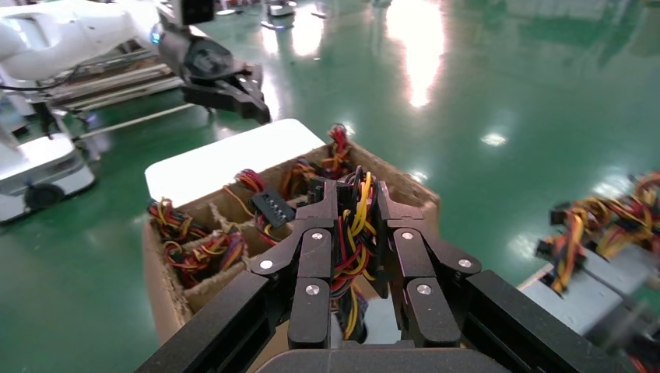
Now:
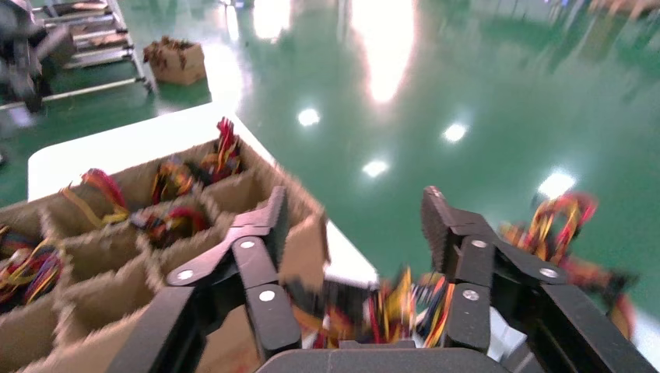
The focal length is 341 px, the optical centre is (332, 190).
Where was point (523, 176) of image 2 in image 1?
[576, 175]
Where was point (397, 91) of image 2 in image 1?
[438, 98]
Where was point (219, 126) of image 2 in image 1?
[333, 132]
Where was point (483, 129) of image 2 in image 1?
[530, 130]
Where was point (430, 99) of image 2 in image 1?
[472, 104]
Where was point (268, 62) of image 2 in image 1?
[307, 79]
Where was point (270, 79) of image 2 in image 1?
[314, 94]
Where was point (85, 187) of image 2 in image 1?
[239, 185]
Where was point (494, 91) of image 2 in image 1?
[538, 92]
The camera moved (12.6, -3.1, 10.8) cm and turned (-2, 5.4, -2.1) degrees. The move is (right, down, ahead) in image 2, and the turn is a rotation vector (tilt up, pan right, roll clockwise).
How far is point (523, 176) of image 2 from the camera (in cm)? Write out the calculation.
In image 1: (576, 175)
Lens distortion: small
With the camera's turn undone = (576, 175) rotated by (2, -5.4, 2.1) degrees = (531, 172)
Shift in x = 531 - 523 = 8 px, too small to triangulate
Depth ≈ 223.2 cm
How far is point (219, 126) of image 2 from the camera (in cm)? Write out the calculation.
In image 1: (333, 132)
Lens distortion: small
With the camera's turn undone = (333, 132) rotated by (2, -5.4, 2.1) degrees = (303, 119)
Shift in x = 303 - 219 = 84 px
Pixels from centre = 303 - 332 = -29 px
Depth = (focal length · move right - pixels from centre · move ahead) / shift = (341 · 12.6 - (-29) · 10.8) / 84 = (4296.6 - (-313.2)) / 84 = 4609.8 / 84 = 54.9 cm
